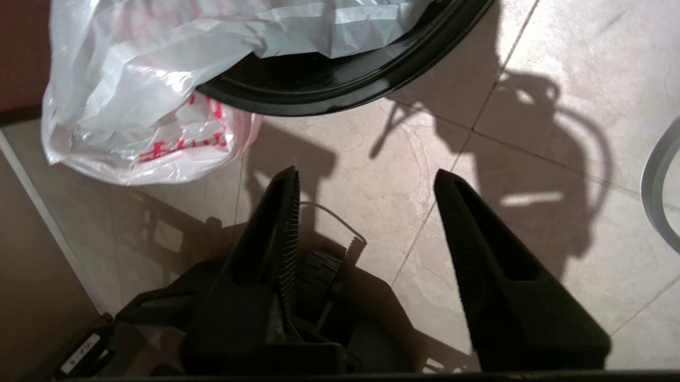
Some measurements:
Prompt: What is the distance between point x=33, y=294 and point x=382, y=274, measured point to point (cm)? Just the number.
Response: 89.9

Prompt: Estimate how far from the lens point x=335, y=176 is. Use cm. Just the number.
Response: 52.5

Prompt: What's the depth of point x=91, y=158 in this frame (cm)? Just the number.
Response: 27.3

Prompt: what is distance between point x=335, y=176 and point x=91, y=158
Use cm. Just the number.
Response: 31.5

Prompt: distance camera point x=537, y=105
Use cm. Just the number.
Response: 38.4

